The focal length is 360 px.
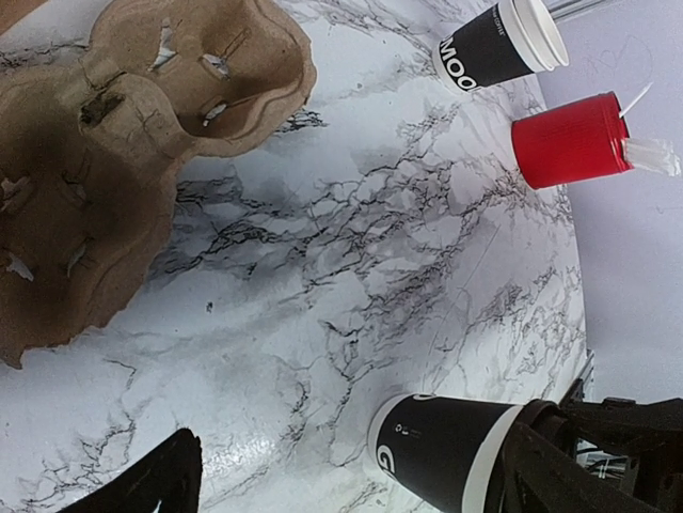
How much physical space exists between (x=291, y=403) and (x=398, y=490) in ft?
0.430

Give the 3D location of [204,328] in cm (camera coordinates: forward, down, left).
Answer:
(17.4, 3.4, 7.4)

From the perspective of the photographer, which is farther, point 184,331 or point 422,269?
point 422,269

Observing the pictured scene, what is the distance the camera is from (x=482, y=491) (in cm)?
14.3

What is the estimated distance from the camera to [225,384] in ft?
0.583

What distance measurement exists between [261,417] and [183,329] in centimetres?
6.7

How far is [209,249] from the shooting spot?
180 mm

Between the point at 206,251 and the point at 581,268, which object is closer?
the point at 206,251

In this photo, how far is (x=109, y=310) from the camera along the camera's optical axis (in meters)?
0.109

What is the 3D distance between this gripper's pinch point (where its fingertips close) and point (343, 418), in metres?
0.138

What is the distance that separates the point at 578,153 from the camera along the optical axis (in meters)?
0.372

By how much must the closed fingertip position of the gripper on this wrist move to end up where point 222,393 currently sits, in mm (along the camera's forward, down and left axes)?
(83, 16, 68)

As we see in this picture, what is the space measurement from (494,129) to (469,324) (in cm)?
24.9

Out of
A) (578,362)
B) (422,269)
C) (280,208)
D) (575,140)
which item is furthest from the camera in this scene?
(578,362)

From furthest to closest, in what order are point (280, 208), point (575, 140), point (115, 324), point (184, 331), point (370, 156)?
point (575, 140)
point (370, 156)
point (280, 208)
point (184, 331)
point (115, 324)

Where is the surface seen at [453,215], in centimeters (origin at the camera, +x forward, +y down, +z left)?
(32.0, -4.4, -9.6)

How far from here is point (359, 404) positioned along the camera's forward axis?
0.232 meters

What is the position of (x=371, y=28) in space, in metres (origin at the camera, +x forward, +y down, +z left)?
(0.281, -0.214, -0.022)

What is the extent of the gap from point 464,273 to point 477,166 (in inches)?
4.87

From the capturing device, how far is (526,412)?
0.159 m

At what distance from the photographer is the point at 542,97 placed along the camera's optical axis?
1.906ft

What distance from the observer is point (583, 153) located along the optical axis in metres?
0.367

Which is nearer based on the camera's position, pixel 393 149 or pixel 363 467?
pixel 363 467

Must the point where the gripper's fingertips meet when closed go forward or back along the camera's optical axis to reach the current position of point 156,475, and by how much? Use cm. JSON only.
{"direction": "back", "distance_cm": 2.5}

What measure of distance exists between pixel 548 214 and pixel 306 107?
428 millimetres

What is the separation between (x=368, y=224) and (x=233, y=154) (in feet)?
0.407

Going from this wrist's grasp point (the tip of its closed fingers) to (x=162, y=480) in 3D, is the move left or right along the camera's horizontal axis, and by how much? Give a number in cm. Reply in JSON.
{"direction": "left", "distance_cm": 4.7}
